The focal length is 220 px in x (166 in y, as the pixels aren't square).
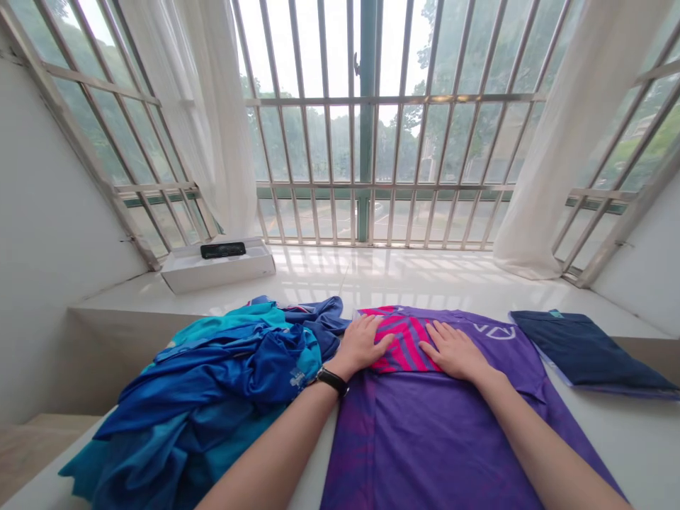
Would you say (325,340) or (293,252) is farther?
(293,252)

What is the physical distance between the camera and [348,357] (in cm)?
38.6

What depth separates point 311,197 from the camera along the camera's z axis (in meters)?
1.13

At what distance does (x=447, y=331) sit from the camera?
47.3 centimetres

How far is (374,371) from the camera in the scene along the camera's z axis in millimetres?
401

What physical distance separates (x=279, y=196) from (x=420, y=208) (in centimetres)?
72.0

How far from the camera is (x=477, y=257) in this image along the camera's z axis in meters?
1.03

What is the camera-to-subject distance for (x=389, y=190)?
1035 mm

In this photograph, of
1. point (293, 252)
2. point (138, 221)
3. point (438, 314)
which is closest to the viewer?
point (438, 314)

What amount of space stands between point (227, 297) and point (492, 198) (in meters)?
1.32

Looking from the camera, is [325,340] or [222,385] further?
[325,340]

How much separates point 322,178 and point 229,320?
896mm

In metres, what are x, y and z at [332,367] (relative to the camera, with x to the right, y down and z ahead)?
(-0.011, 0.247, 0.372)

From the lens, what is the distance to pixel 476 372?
1.132 feet

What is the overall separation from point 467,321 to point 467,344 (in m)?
0.11

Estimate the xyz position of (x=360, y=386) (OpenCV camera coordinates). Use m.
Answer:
(0.037, 0.298, 0.376)

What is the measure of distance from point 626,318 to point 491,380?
0.73 m

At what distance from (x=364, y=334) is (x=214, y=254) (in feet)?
2.84

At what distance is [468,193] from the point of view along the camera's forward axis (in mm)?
992

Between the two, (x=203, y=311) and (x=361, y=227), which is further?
(x=361, y=227)

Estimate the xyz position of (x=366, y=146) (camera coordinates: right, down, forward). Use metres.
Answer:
(0.124, -0.646, 0.977)

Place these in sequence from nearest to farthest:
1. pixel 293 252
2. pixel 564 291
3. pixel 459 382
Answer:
pixel 459 382 < pixel 564 291 < pixel 293 252

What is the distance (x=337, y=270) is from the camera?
1370 millimetres
